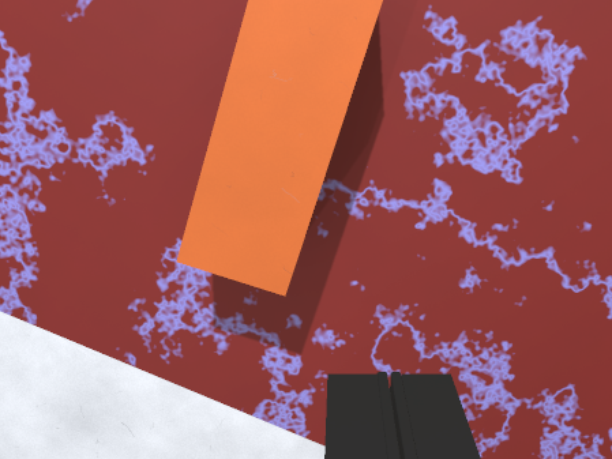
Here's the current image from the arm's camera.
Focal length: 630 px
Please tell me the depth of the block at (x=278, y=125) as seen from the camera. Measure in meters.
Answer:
roughly 0.233 meters
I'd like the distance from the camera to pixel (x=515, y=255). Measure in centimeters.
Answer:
roughly 31.2 centimeters
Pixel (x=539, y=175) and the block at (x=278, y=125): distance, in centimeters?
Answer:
roughly 14.1 centimeters
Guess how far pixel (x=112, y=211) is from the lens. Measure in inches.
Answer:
roughly 12.5 inches
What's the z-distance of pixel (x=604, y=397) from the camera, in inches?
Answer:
roughly 13.0 inches
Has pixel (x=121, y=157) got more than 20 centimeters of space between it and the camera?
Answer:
yes
